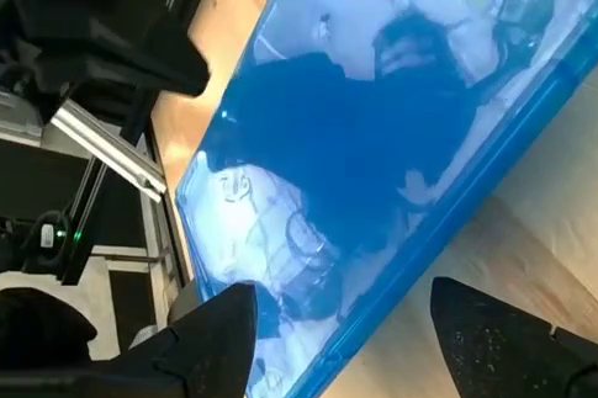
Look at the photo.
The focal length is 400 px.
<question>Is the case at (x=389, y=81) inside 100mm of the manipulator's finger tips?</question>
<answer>yes</answer>
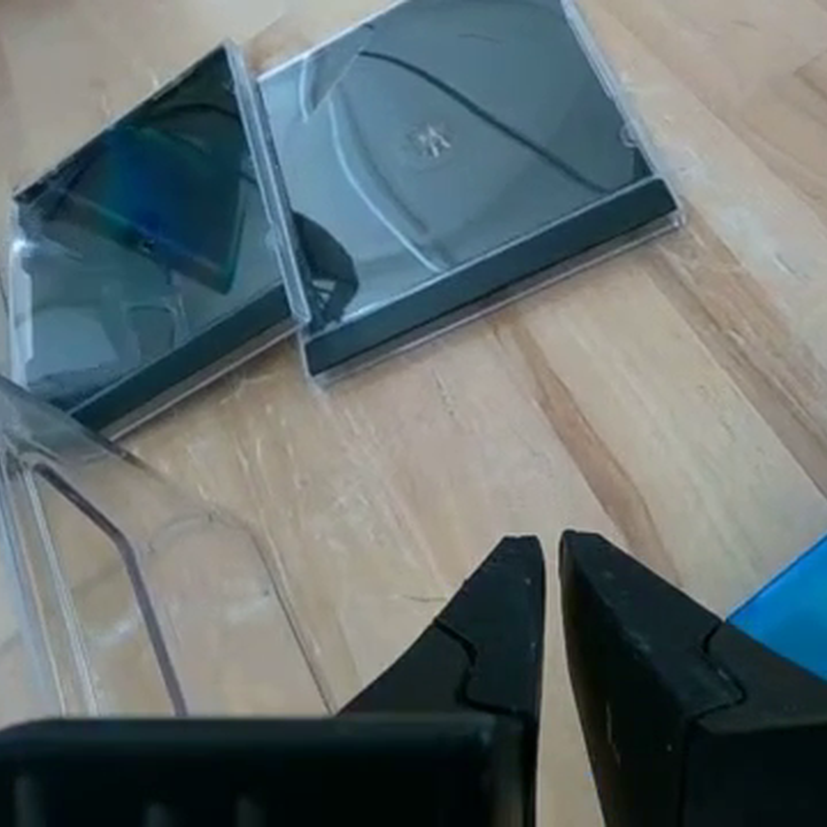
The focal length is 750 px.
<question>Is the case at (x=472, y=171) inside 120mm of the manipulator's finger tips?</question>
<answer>no</answer>
